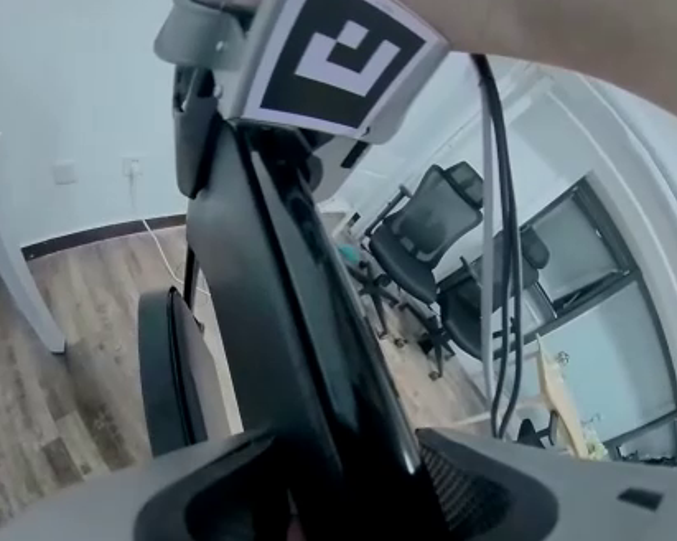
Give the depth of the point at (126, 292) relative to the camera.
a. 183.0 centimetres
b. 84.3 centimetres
b
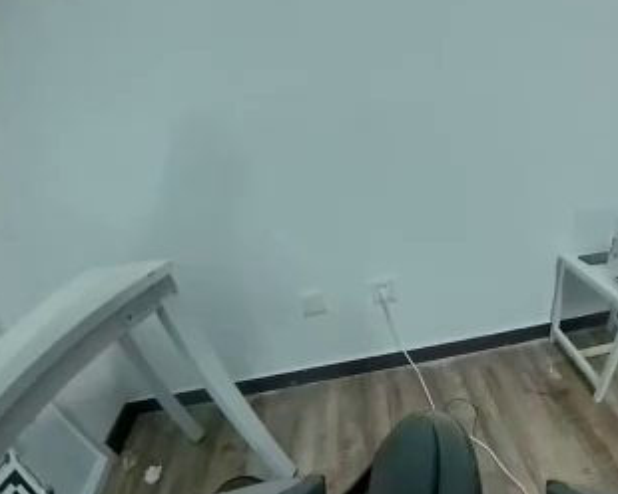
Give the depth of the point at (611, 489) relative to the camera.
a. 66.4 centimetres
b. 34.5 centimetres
b
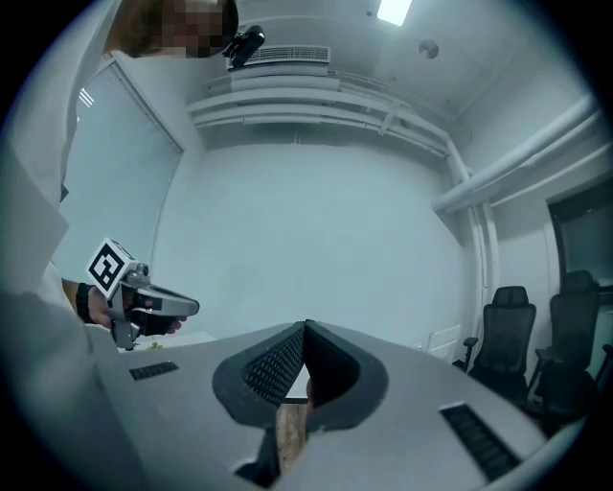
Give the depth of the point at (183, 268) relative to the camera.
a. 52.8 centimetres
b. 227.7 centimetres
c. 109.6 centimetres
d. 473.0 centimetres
c
